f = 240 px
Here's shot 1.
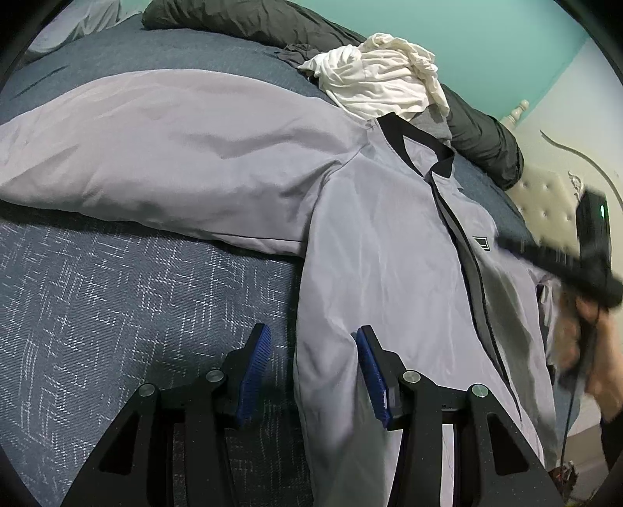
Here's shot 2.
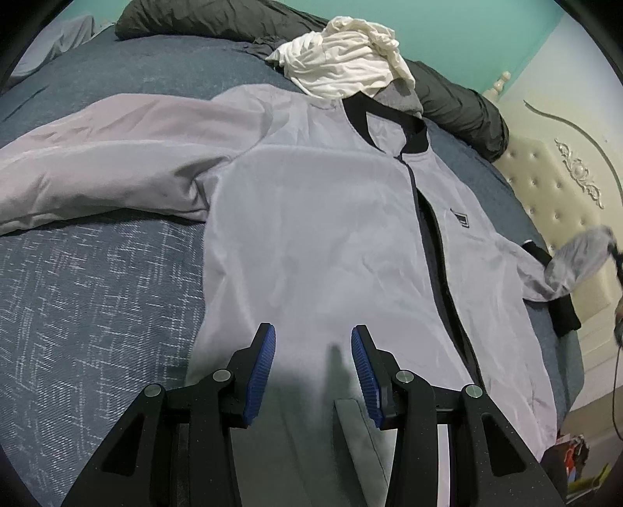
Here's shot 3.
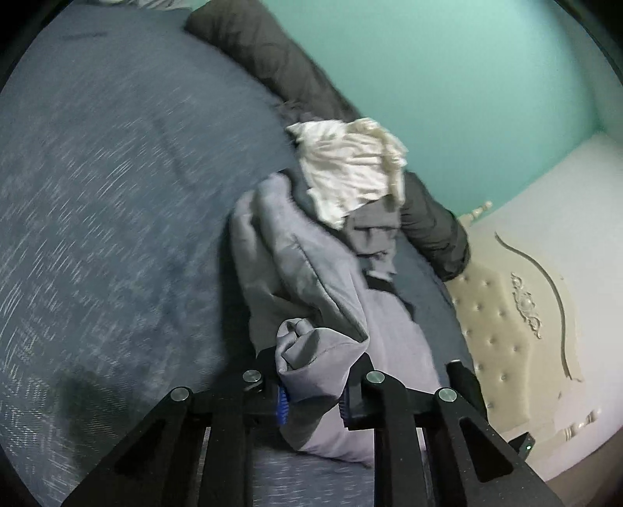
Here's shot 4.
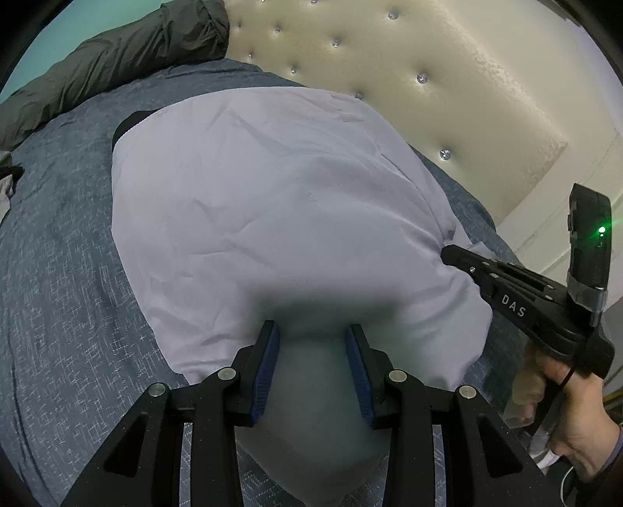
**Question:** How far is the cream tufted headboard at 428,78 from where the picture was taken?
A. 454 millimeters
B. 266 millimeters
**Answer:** B

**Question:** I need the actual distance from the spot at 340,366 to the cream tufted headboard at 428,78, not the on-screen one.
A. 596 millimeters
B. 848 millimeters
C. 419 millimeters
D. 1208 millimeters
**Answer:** C

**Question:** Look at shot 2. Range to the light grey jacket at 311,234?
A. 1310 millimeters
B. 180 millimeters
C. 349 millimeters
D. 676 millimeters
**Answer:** B

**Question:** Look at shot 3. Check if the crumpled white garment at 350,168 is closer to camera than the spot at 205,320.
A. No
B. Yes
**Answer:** A

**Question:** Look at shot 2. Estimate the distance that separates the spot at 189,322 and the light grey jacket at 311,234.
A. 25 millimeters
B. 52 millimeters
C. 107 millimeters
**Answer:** C

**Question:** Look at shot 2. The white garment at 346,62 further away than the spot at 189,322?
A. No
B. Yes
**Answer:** B

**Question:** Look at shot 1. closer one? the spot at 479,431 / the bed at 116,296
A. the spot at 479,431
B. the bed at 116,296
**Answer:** A

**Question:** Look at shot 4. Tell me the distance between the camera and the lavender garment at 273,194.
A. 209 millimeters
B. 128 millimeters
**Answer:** B

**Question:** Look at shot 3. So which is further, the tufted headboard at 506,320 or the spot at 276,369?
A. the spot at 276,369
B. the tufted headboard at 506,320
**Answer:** B

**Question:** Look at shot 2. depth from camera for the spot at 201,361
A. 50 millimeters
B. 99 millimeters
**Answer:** B

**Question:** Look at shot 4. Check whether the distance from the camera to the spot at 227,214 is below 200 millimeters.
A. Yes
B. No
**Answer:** A

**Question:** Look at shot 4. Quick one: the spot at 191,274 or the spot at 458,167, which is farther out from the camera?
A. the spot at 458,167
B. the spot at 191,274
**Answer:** A

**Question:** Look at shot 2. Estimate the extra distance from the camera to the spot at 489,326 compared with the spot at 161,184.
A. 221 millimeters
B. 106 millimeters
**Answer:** B

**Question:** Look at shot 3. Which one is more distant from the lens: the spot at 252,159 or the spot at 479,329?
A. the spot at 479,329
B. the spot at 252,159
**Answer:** A

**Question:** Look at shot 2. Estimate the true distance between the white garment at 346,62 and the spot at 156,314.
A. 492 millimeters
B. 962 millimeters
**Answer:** A

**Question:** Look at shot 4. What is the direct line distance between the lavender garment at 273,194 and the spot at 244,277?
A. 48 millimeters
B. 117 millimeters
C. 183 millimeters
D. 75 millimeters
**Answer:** A

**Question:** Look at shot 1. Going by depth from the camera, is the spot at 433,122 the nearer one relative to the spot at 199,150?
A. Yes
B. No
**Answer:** B

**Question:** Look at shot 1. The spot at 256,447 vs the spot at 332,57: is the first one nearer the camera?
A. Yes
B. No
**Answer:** A

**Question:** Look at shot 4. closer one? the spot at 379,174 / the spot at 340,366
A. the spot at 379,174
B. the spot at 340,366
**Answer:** B

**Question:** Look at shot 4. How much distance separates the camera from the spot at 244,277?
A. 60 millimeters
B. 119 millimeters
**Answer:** B

